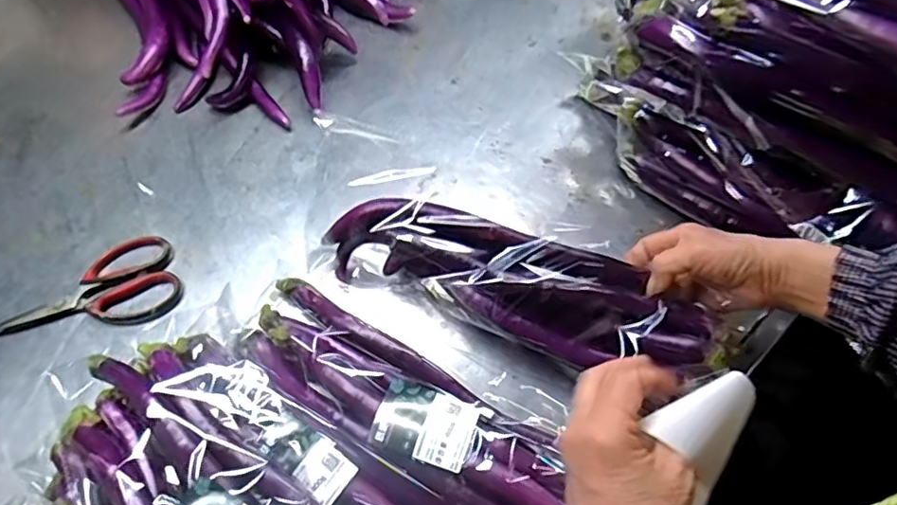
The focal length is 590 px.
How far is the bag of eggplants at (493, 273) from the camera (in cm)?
55.5
